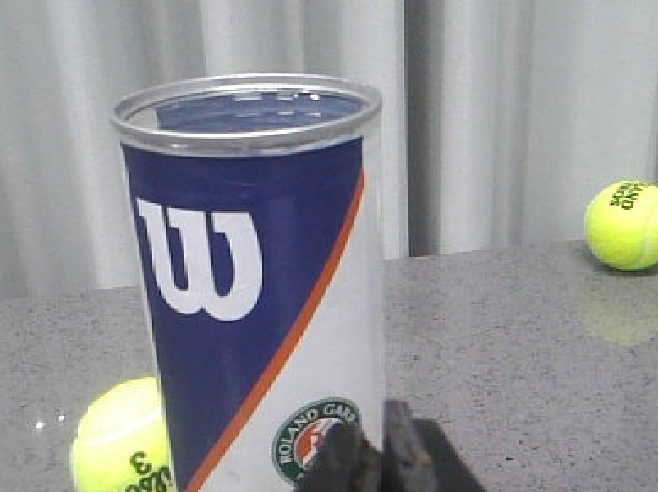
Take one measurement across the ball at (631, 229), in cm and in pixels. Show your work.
True size ~ 6.4 cm
Edges: (631, 181), (631, 269)
Size in the image = 269 - 181 = 88 px
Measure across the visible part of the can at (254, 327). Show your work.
True size ~ 6.6 cm
Edges: (152, 344), (383, 308)
Size in the image = sqrt((383 - 152)**2 + (344 - 308)**2) = 234 px
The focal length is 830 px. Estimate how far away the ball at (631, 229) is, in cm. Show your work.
Depth = focal length * true size / size in the image = 830 * 6.4 / 88 = 60.4 cm
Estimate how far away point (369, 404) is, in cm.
24.9
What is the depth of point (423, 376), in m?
0.497
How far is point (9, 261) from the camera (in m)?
0.642
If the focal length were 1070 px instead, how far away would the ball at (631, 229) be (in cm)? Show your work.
Depth = focal length * true size / size in the image = 1070 * 6.4 / 88 = 77.8 cm
